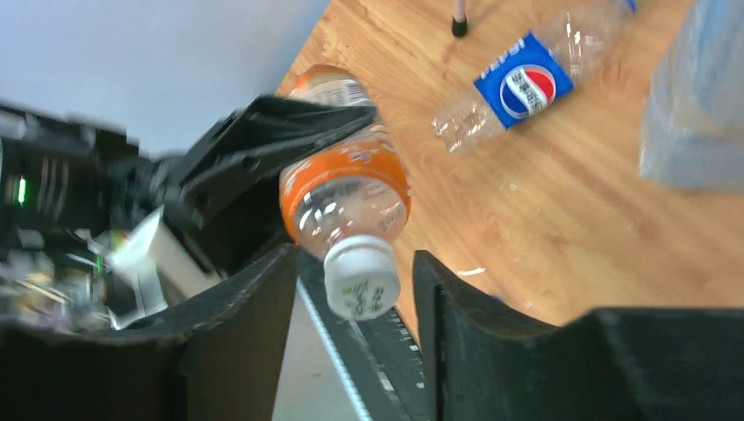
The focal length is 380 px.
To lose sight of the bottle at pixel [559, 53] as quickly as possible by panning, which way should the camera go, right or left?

left

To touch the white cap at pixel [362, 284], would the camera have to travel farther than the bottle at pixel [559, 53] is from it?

no

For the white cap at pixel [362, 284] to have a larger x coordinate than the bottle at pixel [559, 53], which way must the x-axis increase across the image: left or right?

left

